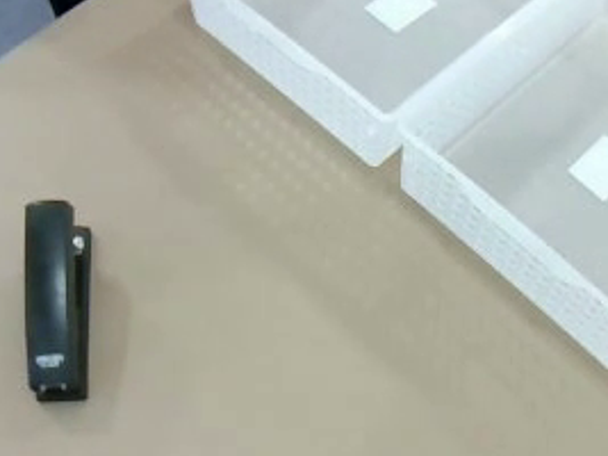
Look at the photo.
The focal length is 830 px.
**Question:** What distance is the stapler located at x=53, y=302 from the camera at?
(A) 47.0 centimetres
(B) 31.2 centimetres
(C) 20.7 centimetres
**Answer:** A

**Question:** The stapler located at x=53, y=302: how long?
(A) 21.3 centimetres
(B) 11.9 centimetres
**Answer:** B

